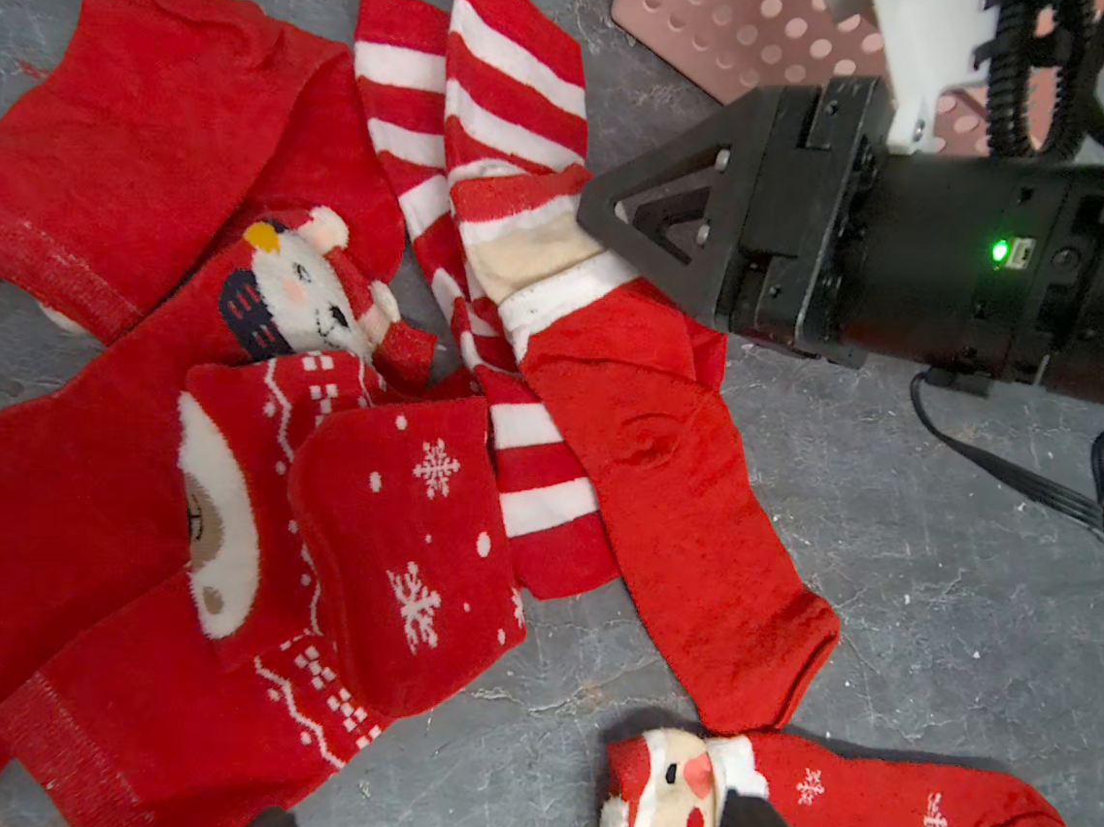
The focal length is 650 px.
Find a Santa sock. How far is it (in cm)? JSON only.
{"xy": [745, 631], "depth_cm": 28.5}
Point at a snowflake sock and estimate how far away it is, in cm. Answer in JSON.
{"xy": [389, 478], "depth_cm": 18.9}
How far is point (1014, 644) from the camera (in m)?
0.353
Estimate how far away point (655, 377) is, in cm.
26.8
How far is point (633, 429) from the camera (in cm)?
26.5
